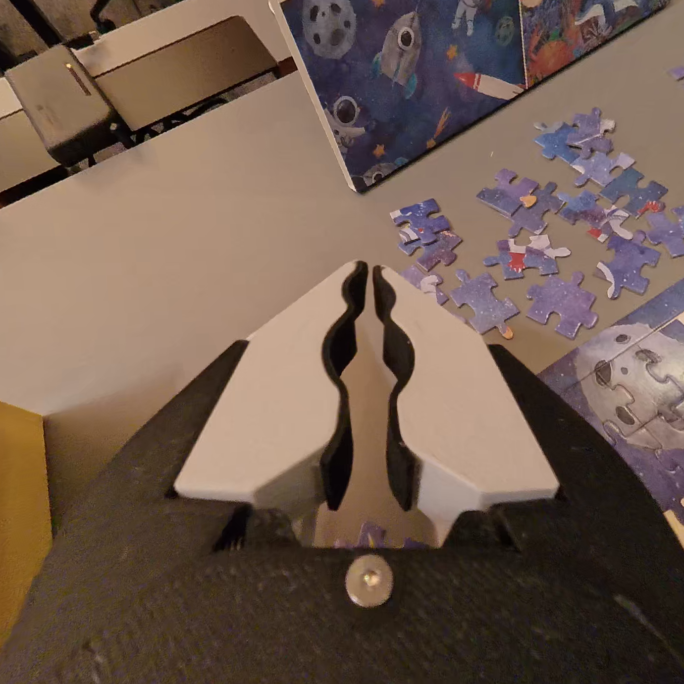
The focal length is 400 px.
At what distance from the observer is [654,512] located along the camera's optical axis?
0.06 m

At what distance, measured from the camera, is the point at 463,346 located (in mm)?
93

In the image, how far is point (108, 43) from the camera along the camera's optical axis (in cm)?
38.8

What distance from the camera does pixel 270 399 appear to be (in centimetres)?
8.4

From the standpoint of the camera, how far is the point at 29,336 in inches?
10.86

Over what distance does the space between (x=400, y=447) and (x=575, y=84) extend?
322 mm

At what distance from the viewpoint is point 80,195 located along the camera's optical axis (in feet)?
1.04

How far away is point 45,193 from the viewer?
0.32m

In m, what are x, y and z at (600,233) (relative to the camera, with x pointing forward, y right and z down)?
(0.220, 0.155, -0.066)

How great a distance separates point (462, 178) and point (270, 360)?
22.0 centimetres

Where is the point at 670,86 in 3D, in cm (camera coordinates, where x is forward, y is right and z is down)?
(24.5, 23.2, -18.0)

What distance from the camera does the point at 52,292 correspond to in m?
0.29

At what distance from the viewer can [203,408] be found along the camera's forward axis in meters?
0.08

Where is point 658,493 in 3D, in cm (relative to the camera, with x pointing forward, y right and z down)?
(17.3, 14.3, 6.7)
